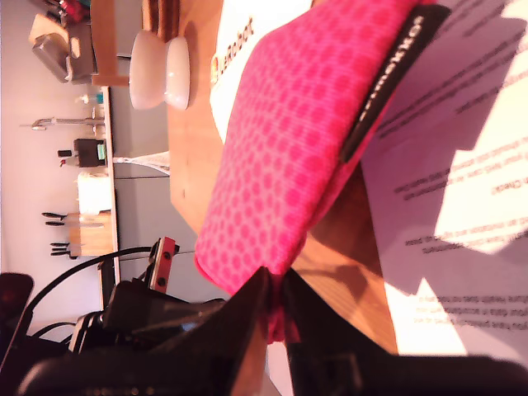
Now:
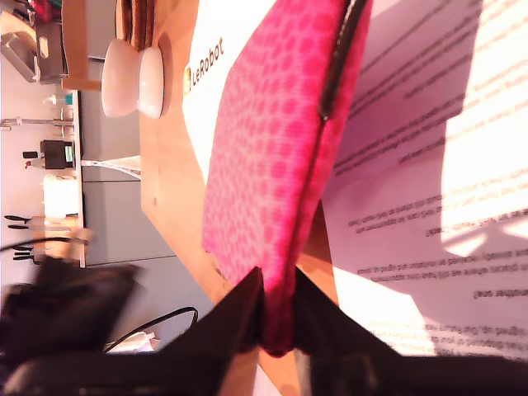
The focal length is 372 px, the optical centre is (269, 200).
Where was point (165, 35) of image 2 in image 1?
[191, 23]
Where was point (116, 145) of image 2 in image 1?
[146, 142]
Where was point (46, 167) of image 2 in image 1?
[80, 165]
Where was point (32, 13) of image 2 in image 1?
[64, 14]
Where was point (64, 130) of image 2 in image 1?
[96, 129]
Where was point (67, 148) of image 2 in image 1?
[99, 146]
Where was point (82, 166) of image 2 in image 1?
[114, 163]
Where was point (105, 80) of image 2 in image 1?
[132, 72]
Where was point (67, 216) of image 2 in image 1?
[100, 212]
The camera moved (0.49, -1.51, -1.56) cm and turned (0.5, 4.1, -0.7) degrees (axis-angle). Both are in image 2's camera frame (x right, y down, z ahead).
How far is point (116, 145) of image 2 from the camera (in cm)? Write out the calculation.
In image 1: (146, 142)
Lens distortion: small
With the camera's turn undone = (146, 142) rotated by (-0.5, -4.1, 0.7) degrees = (117, 142)
Shift in y = 142 - 145 = -3 px, too small to triangulate
Estimated depth ≈ 250.7 cm
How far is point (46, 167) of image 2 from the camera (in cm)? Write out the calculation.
In image 1: (80, 165)
Lens distortion: small
With the camera's turn undone = (80, 165) rotated by (-0.5, -4.1, 0.7) degrees = (46, 164)
Shift in y = 164 - 167 = -3 px, too small to triangulate
Estimated depth ≈ 263.4 cm
